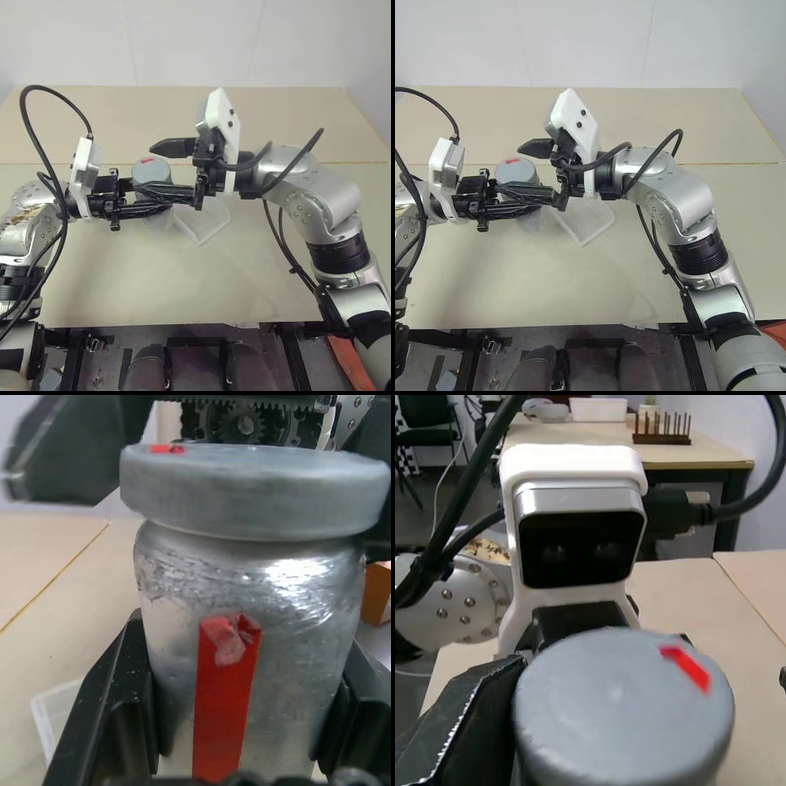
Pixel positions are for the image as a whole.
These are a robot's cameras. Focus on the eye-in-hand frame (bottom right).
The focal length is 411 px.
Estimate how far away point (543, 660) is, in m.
0.096
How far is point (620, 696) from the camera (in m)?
0.084
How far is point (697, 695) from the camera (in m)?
0.086
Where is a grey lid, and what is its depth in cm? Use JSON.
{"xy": [622, 712], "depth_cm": 8.1}
